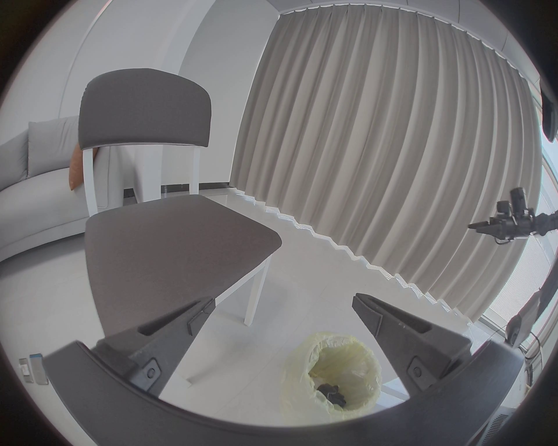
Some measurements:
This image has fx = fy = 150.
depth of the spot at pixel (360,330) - 24.9 in
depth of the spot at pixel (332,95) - 45.2 in
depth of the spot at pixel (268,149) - 65.4 in
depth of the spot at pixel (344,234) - 54.3 in
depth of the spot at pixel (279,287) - 31.8 in
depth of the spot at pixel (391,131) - 37.5 in
